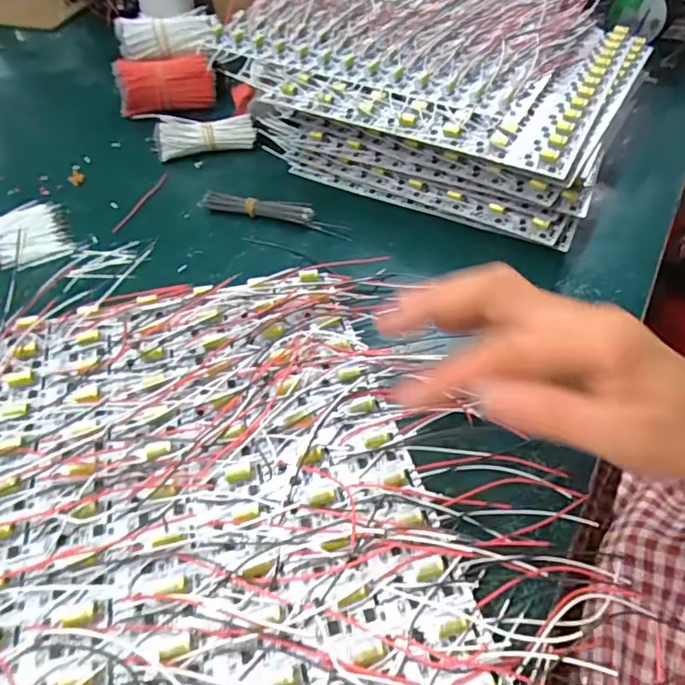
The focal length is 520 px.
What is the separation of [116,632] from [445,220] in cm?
34.9

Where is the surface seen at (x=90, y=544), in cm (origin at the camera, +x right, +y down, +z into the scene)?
(-11.1, 8.9, 23.1)

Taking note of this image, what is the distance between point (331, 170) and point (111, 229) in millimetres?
190

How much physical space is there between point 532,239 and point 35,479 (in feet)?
1.16

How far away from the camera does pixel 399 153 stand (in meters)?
0.42

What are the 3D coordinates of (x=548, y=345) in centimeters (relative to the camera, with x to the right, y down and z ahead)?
(8.3, 0.1, 21.0)

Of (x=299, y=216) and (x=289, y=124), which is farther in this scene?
(x=289, y=124)

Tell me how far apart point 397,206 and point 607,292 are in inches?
6.95

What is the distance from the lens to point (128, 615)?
0.21 metres

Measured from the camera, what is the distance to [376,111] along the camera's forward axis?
40.4 cm

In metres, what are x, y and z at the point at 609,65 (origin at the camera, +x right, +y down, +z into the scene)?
(0.234, -0.242, 0.459)

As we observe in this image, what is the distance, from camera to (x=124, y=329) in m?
0.32

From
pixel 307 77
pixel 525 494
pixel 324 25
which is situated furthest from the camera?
pixel 324 25

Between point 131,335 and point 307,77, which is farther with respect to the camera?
point 307,77

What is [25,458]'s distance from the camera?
0.26 m

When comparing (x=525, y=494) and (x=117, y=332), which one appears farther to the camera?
(x=117, y=332)

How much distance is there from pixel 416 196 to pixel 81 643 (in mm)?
366

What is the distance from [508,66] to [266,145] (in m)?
0.22

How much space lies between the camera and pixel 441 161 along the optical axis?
40.4 cm

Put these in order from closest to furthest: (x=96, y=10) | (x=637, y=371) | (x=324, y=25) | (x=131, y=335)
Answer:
(x=637, y=371) < (x=131, y=335) < (x=324, y=25) < (x=96, y=10)

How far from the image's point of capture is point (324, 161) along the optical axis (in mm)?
461

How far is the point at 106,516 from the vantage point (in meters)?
0.24

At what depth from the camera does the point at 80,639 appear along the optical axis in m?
0.20
